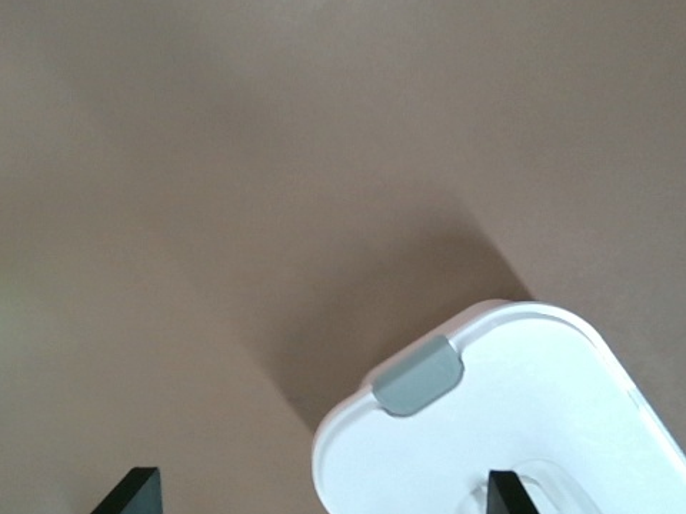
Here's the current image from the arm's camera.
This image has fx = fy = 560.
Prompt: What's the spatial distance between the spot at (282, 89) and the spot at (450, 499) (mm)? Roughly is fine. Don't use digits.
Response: three hundred seventy-nine millimetres

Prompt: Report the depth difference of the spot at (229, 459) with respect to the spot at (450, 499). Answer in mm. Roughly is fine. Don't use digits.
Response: one hundred eighty-six millimetres

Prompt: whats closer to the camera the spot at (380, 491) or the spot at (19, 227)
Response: the spot at (380, 491)

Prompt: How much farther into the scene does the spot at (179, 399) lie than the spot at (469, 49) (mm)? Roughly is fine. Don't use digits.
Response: eighty-two millimetres

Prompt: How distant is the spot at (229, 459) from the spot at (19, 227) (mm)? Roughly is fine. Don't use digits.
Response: three hundred twenty millimetres

